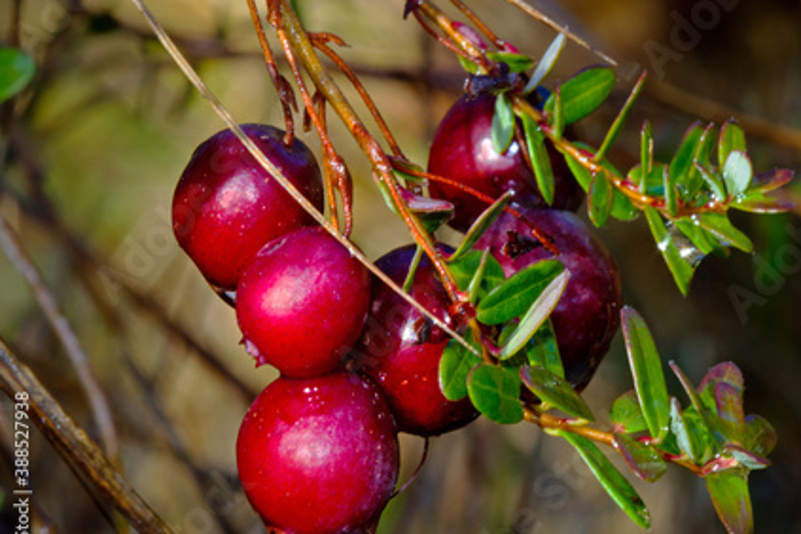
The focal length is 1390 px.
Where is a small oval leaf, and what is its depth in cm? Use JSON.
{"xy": [610, 480], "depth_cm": 11.5}
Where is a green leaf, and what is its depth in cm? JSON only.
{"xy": [646, 372], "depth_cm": 11.8}
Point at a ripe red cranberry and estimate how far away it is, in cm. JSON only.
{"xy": [319, 466], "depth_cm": 11.6}
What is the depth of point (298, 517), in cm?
11.7
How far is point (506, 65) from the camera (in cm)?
13.0
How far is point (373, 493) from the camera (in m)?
0.12
